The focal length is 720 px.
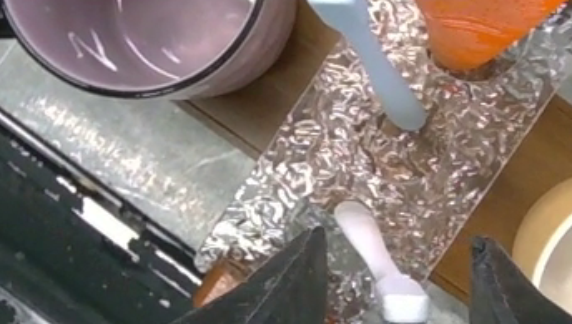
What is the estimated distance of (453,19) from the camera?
0.203 metres

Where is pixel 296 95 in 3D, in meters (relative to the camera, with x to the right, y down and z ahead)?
(0.006, -0.029, 0.325)

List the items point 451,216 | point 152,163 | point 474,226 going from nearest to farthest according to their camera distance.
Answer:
point 451,216
point 474,226
point 152,163

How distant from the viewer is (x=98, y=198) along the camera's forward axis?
373 millimetres

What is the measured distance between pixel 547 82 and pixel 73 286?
25.0 centimetres

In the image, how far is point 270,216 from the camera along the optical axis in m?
0.272

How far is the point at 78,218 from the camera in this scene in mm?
375

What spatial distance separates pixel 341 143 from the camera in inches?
10.42

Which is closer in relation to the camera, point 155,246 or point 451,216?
point 451,216

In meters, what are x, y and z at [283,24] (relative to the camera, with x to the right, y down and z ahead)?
(0.000, -0.053, 0.284)

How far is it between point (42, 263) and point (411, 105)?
222mm

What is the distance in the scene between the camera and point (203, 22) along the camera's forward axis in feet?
1.049

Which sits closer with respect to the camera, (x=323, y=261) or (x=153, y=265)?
(x=323, y=261)

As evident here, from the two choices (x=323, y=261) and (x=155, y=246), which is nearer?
(x=323, y=261)

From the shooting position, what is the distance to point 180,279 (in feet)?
1.205

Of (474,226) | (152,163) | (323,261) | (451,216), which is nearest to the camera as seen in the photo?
(323,261)

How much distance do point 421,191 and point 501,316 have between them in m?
0.167

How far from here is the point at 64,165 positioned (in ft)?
1.230

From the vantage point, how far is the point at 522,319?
0.092 metres

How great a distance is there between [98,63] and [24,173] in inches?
5.00

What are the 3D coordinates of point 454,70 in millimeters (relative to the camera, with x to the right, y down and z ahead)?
(61, -33, 256)

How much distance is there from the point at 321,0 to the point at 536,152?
198mm
